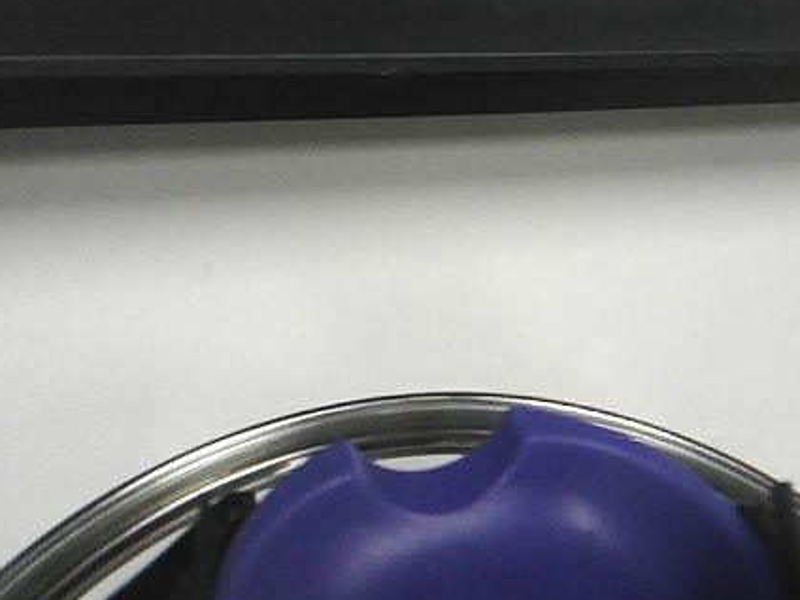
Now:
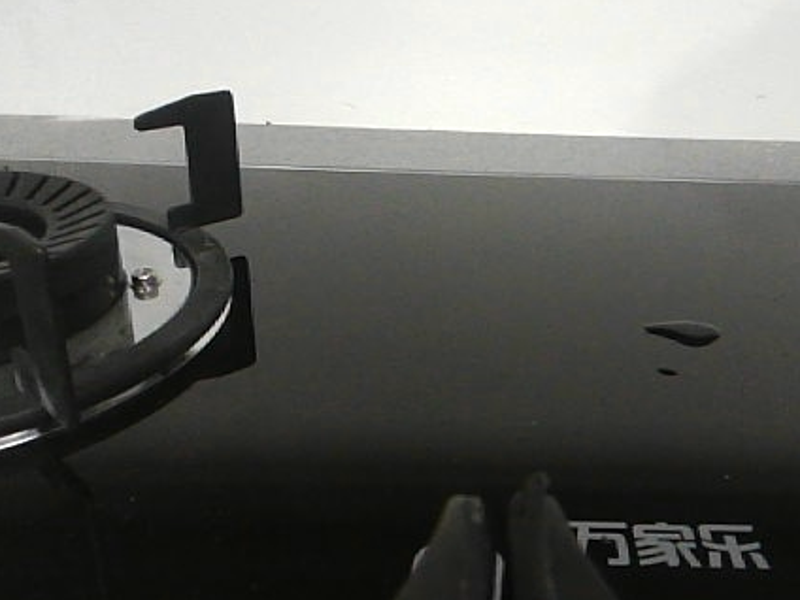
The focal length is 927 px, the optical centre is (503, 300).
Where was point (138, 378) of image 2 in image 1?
out of view
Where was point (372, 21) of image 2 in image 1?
out of view
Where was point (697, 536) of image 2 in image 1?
out of view
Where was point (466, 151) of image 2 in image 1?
out of view
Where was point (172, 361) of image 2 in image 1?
out of view
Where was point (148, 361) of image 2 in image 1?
out of view
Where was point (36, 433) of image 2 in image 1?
out of view
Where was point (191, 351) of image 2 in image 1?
out of view
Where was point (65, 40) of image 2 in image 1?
out of view
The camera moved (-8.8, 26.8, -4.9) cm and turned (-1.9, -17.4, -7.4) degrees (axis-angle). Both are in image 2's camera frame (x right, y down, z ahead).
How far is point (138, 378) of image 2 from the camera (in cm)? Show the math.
Match in image 1: out of view, so can't triangulate
Estimated depth ≈ 27.6 cm
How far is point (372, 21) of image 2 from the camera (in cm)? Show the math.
Match in image 1: out of view, so can't triangulate
Estimated depth ≈ 51.5 cm
